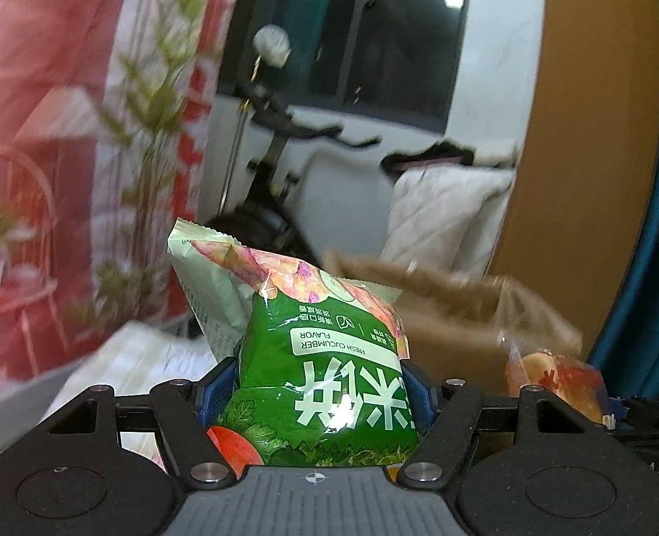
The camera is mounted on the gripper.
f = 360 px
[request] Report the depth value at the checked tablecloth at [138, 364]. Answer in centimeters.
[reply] About 48.2 cm.
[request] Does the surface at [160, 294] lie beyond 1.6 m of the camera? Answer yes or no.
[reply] No.
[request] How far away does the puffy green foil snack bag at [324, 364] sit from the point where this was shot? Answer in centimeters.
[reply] About 11.7 cm.
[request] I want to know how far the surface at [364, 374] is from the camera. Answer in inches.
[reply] About 4.6 in.
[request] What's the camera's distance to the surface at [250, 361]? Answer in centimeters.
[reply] About 12.0 cm.
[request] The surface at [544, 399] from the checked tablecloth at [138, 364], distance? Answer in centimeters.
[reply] About 53.8 cm.
